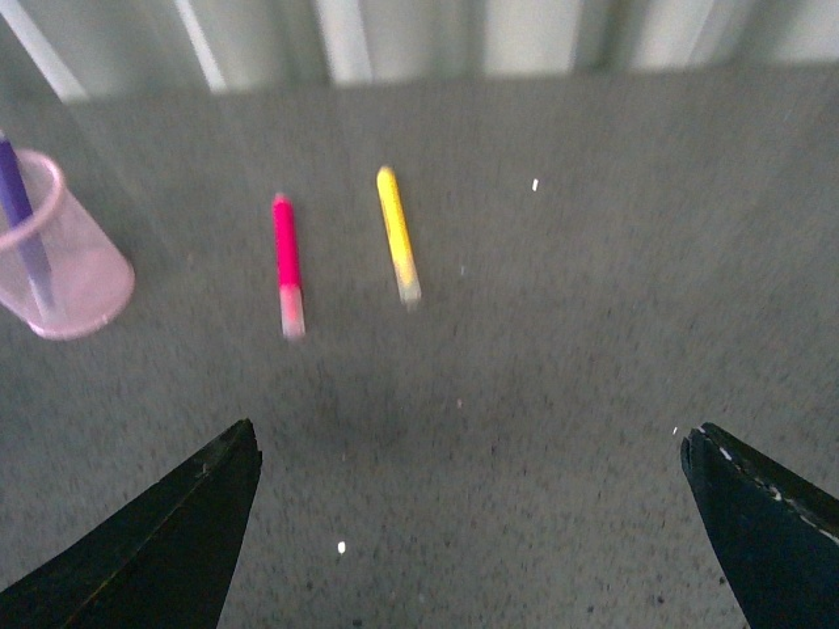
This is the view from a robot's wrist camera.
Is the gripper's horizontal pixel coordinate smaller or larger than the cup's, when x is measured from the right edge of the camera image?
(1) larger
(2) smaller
2
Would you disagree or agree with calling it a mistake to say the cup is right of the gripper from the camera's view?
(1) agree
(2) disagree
1
